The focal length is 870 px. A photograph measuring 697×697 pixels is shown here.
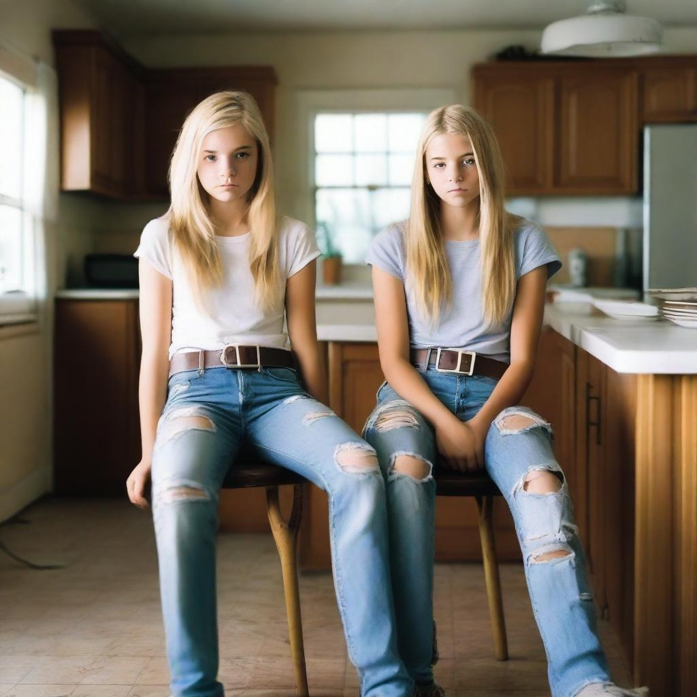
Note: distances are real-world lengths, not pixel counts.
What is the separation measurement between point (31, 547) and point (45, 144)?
180 centimetres

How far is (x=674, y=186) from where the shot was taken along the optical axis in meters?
4.56

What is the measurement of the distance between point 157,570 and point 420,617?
4.59 feet

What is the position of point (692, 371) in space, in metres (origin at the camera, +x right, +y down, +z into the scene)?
(0.59, 0.04, 1.50)

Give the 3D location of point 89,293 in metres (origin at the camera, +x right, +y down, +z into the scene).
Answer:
(-1.15, -0.24, 3.84)

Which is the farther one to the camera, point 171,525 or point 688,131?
point 688,131

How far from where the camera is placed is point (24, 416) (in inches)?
144

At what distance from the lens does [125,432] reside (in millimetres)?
3867

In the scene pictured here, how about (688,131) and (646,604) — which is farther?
(688,131)

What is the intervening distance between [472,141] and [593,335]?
0.48 m

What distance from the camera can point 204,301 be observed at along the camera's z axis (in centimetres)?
178

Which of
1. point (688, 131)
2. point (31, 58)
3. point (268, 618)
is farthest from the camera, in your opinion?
point (688, 131)

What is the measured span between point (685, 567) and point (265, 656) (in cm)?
98

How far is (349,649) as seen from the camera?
150cm

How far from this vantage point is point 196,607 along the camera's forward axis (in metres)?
1.43

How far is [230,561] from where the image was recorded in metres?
2.77

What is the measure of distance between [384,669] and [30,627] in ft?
3.96

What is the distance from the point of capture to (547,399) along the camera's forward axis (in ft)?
8.41

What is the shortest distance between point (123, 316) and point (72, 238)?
0.83 meters

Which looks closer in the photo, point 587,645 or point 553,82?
point 587,645

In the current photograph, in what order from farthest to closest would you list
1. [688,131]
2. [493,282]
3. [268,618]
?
[688,131] → [268,618] → [493,282]

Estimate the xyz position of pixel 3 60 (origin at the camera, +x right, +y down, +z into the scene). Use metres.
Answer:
(-1.37, -1.14, 3.43)

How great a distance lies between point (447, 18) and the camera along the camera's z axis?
16.0 ft
